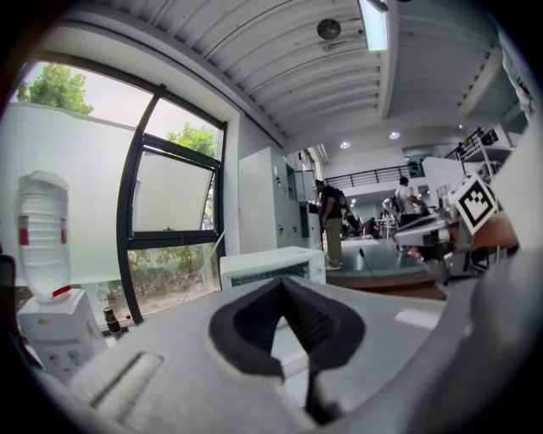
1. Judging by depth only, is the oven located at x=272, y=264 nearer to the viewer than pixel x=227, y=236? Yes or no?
yes
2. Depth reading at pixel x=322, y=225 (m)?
About 2.19 metres.
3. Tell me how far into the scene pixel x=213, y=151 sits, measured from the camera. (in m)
It's roughly 1.37 metres from the lens.
